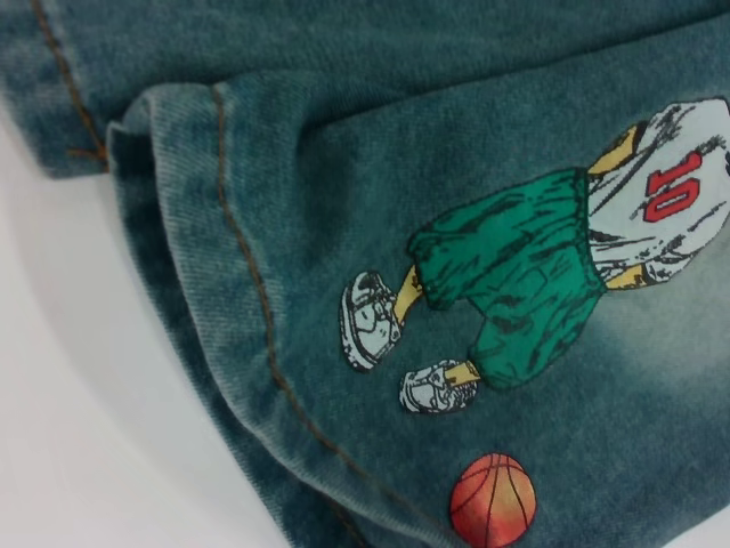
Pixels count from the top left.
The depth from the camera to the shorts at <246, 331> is 16 centimetres.
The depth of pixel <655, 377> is 22 centimetres.
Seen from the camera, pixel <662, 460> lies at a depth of 22 centimetres.
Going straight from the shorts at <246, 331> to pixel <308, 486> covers 4 centimetres.
